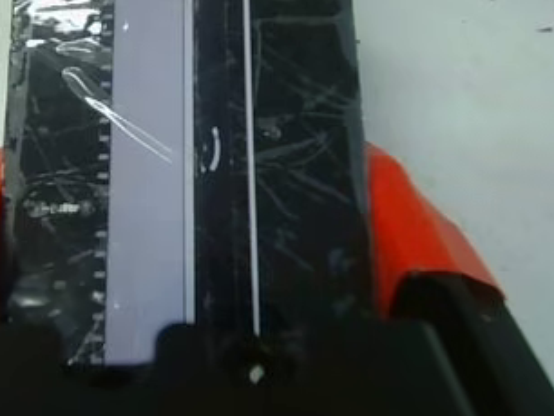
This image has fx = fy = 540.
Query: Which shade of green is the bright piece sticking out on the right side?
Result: Orange-red
Query: What's the distance from my viewpoint to pixel (294,292)? Reply in plain English.
Result: 9.3 cm.
Query: What depth would a depth sensor at the camera report for the spot at pixel (178,76)? Reply in plain English.
Result: I'd say 9.9 cm.
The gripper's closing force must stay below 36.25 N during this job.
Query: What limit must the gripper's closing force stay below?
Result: 36.25 N
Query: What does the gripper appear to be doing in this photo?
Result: handling a plastic-wrapped item
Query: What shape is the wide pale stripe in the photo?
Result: a long rectangle
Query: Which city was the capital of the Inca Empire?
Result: The capital of the Inca Empire was Cusco.
